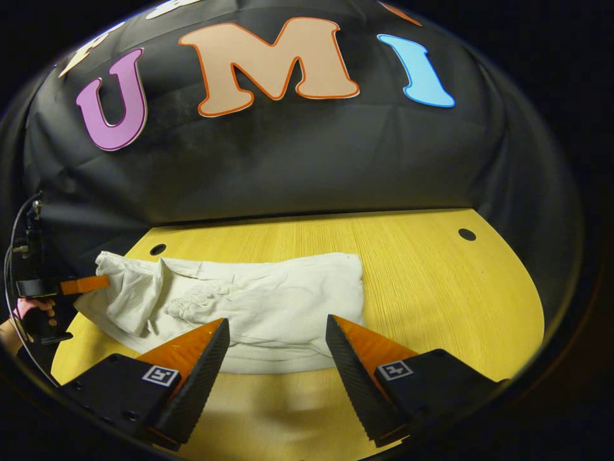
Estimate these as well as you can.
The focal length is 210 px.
- I'm trying to tell which is farther from the camera, the table near (426, 287) or the black cloth wall near (274, 166).
- The black cloth wall
- Looking at this photo, would you say the point at (430, 229) is nearer to the camera than the point at (247, 128)?
- No
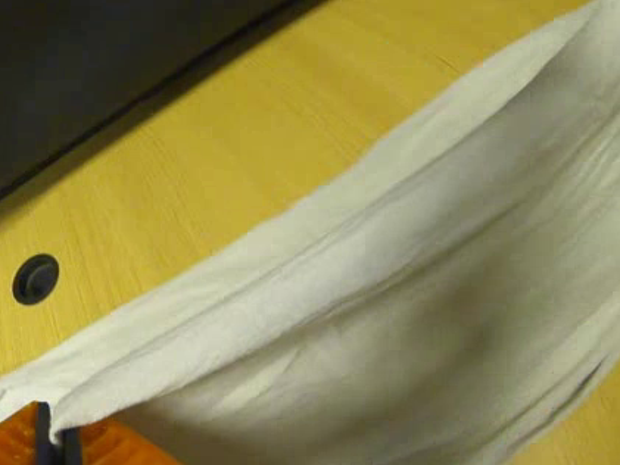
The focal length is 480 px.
- I'm trying to tell which is farther from the camera, the wooden tabletop near (234, 124) or the point at (74, 18).
- The wooden tabletop near (234, 124)
- Looking at this photo, would you say the point at (335, 13) is nearer to the camera than the point at (105, 6)?
- No
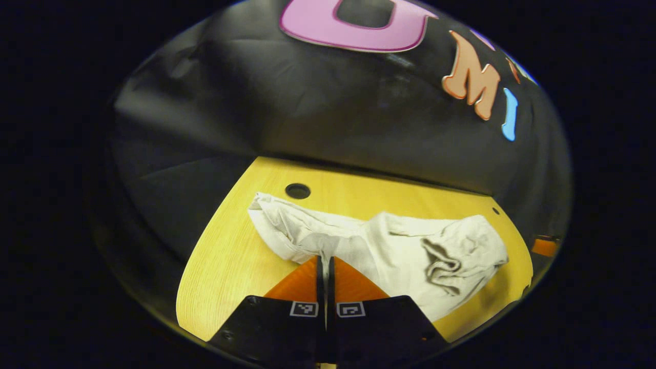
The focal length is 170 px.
- I'm trying to tell which is farther from the camera, the point at (446, 130) or the yellow wooden table near (230, 266).
- The point at (446, 130)
- Looking at this photo, would you say the point at (397, 197) is nearer to the camera than the point at (236, 187)?
- No
